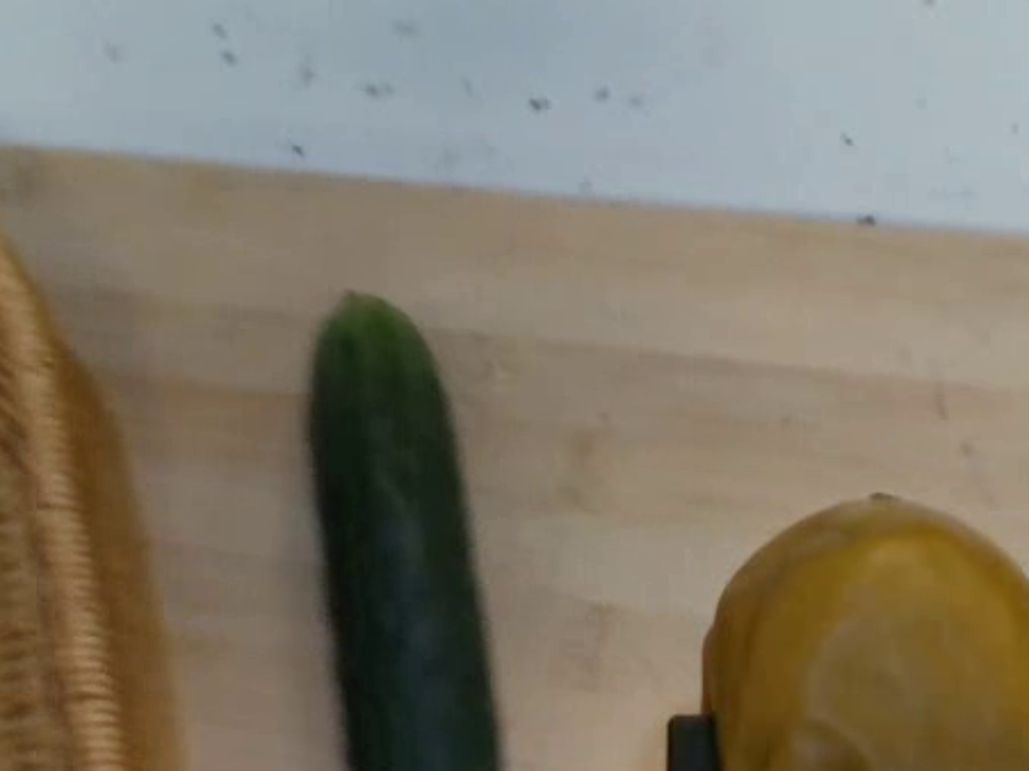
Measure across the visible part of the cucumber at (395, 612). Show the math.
Real size ≈ 3.6 cm
Edges: (331, 620), (479, 602)
Apparent size = √((479 − 331)² + (620 − 602)²) = 149 px
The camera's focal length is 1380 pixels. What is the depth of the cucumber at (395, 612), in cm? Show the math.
Distance = focal length × real size / apparent size = 1380 × 3.6 / 149 = 33.3 cm
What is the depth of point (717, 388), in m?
0.375
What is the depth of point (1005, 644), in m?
0.155
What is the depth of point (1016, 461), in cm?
36.0
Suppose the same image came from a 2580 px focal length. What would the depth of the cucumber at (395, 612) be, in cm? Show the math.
Distance = focal length × real size / apparent size = 2580 × 3.6 / 149 = 62.3 cm
